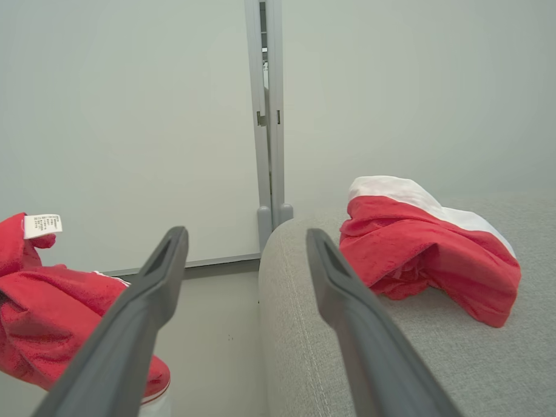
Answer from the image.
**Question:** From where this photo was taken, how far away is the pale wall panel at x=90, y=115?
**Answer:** 676 mm.

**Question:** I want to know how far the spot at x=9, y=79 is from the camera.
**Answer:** 602 mm.

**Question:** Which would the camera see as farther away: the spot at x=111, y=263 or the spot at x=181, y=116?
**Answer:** The spot at x=111, y=263.

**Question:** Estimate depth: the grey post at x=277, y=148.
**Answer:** 810 mm.

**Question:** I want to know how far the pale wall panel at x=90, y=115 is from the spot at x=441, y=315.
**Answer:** 796 mm.

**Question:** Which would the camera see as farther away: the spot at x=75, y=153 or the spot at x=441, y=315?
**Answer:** The spot at x=75, y=153.

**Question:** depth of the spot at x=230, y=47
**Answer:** 693 mm.

